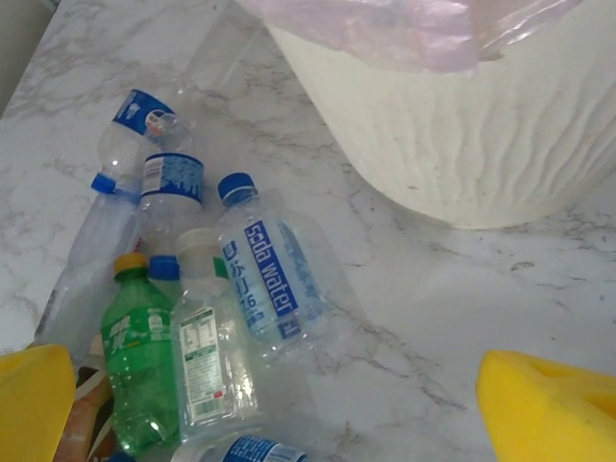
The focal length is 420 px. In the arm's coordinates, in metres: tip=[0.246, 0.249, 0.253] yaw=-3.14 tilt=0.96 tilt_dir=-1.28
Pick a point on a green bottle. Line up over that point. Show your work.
Green bottle: pixel (136, 327)
Spot straight below the gripper: (406, 406)
Gap right in the picture ≈ -0.189 m
Gap up in the picture ≈ 0.055 m
Picture right, in the arm's axes = (cos(yaw), sin(yaw)) = (cos(-3.14), sin(-3.14)) = (-1.000, -0.002)
Picture up, in the arm's axes = (-sin(yaw), cos(yaw)) = (0.002, -1.000)
Move = gap right × picture right + gap up × picture up = -0.189 × (-1.000, -0.002) + 0.055 × (0.002, -1.000) = (0.189, -0.055) m
Target = tip + move = (0.246, 0.249) + (0.189, -0.055) = (0.435, 0.194) m
Distance to move = √(0.189² + (-0.055)²) = 0.197 m
Lined up to begin with (within 0.02 m)? 0.197 ≥ 0.02, so no
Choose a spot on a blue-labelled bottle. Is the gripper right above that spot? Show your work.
Blue-labelled bottle: pixel (279, 257)
Spot straight below the gripper: (406, 406)
Gap right in the picture ≈ -0.071 m
Gap up in the picture ≈ 0.098 m
Picture right, in the arm's axes = (cos(yaw), sin(yaw)) = (cos(-3.14), sin(-3.14)) = (-1.000, -0.002)
Picture up, in the arm's axes = (-sin(yaw), cos(yaw)) = (0.002, -1.000)
Move = gap right × picture right + gap up × picture up = -0.071 × (-1.000, -0.002) + 0.098 × (0.002, -1.000) = (0.071, -0.098) m
Target = tip + move = (0.246, 0.249) + (0.071, -0.098) = (0.317, 0.151) m
Distance to move = √(0.071² + (-0.098)²) = 0.121 m
Lined up (within 0.02 m)? 0.121 ≥ 0.02, so no
